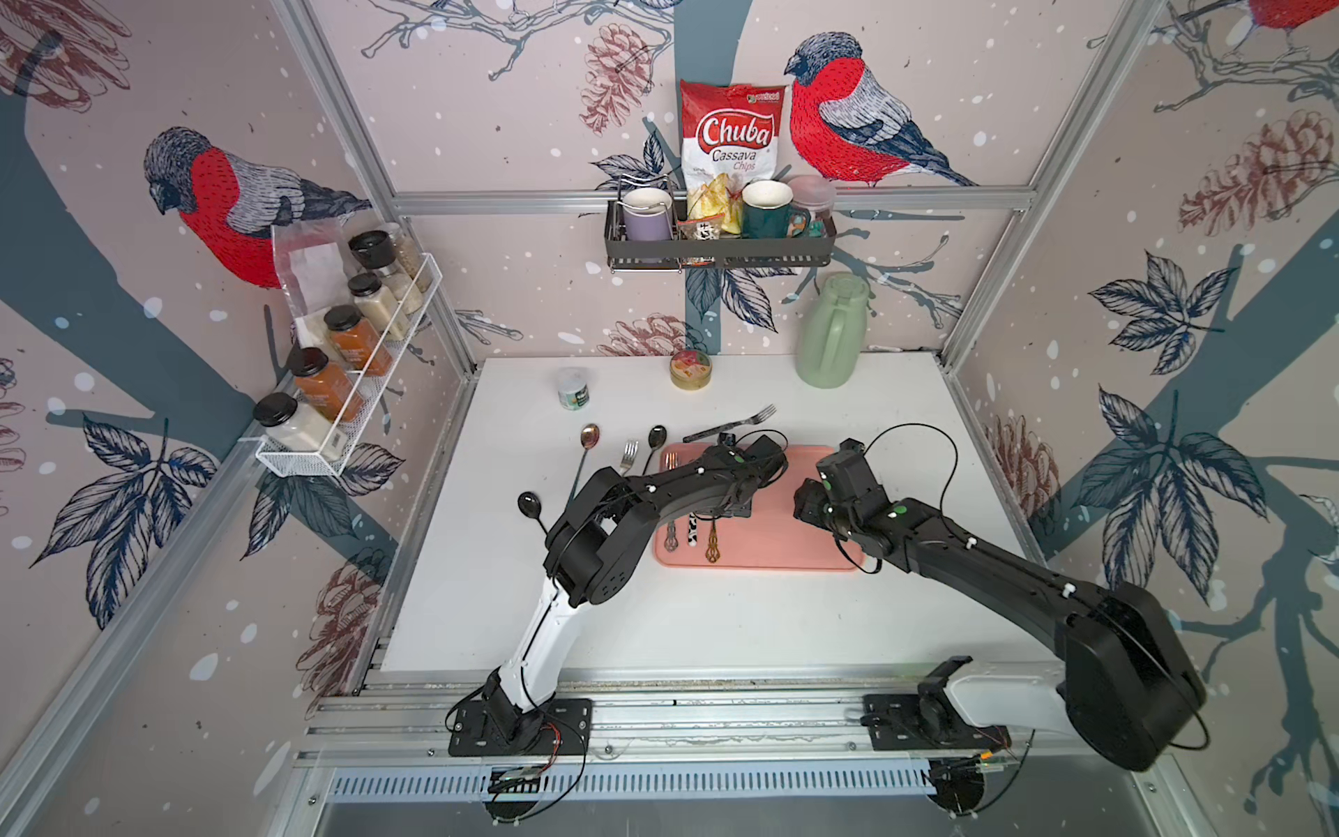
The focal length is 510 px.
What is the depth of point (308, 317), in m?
0.692
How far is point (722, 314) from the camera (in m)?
1.212
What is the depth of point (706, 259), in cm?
88.1
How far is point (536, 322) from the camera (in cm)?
119.4
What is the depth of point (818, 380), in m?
1.199
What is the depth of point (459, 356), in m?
1.222
